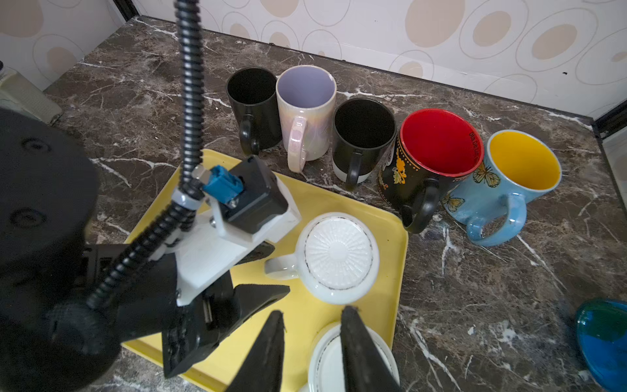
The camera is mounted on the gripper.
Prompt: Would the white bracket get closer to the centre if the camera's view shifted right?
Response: No.

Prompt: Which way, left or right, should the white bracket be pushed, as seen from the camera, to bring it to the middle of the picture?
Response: Right.

